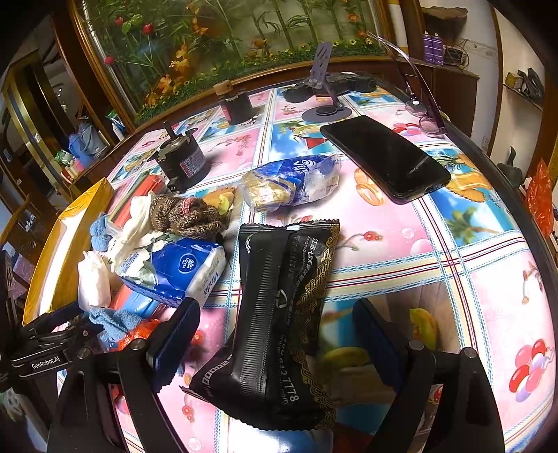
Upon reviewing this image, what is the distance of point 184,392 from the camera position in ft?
0.364

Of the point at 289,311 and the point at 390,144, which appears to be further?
the point at 390,144

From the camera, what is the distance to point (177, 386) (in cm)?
11.5

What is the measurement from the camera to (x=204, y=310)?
0.149 metres

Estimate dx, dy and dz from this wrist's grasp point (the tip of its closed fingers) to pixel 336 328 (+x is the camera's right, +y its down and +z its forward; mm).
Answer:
(35, 17, -12)

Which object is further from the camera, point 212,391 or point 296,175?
point 296,175

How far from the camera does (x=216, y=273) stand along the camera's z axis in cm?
15.3

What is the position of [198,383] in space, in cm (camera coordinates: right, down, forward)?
(-3.3, 6.2, 7.3)

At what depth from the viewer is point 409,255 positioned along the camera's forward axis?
12.9 centimetres

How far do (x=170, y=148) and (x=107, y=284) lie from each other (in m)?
0.183

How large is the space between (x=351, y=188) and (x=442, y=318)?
0.134m

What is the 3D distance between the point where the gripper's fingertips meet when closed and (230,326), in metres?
0.040

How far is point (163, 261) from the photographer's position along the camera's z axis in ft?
0.456

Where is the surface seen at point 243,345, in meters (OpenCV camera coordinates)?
(-0.012, 0.038, 0.070)

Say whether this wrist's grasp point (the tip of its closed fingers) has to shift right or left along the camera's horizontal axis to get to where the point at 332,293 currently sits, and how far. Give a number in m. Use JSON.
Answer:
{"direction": "right", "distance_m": 0.036}

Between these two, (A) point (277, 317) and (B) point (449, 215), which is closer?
(A) point (277, 317)

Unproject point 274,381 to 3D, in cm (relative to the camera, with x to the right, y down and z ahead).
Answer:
(0.0, 5.0, 6.4)

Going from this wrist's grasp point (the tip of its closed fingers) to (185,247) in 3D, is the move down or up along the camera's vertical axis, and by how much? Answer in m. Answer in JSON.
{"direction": "up", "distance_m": 0.031}

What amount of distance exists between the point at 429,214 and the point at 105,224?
0.369 meters

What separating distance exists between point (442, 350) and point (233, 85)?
4.588 feet

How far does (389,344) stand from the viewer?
0.222 ft

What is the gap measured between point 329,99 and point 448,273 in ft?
1.256

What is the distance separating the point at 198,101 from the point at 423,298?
144.5cm

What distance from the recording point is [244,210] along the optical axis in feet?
0.667

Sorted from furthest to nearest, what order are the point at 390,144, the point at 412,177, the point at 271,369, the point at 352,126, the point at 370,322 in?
the point at 352,126
the point at 390,144
the point at 412,177
the point at 370,322
the point at 271,369

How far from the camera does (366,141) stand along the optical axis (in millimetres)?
208

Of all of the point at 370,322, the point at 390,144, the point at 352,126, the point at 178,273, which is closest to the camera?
the point at 370,322
